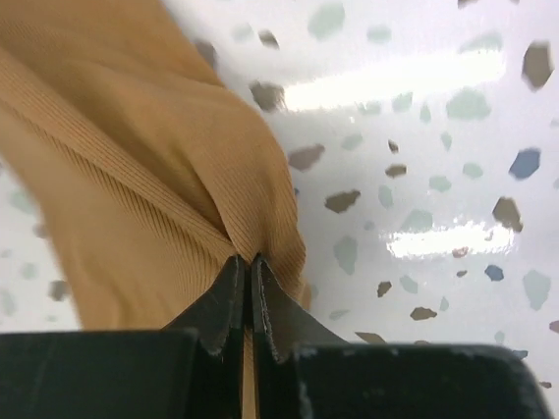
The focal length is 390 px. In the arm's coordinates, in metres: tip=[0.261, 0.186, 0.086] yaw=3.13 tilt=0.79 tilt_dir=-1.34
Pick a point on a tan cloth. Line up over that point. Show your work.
Tan cloth: at (156, 176)
Going straight down, the gripper lands at: (280, 237)
Gap right in the image ≈ -0.048 m
Gap up in the image ≈ 0.034 m
Image right, in the arm's axes = (cos(yaw), sin(yaw)) = (cos(3.13), sin(3.13)) = (-1.000, 0.012)
Image up, in the arm's axes = (-sin(yaw), cos(yaw)) = (-0.012, -1.000)
Move = gap right × image right + gap up × image up = -0.048 × (-1.000, 0.012) + 0.034 × (-0.012, -1.000) = (0.048, -0.035) m
Target = tip + move = (0.261, 0.186) + (0.048, -0.035) = (0.309, 0.151) m
Distance to move = √(0.048² + (-0.035)²) = 0.059 m
Lined up before moving (within 0.02 m)? 0.059 ≥ 0.02, so no
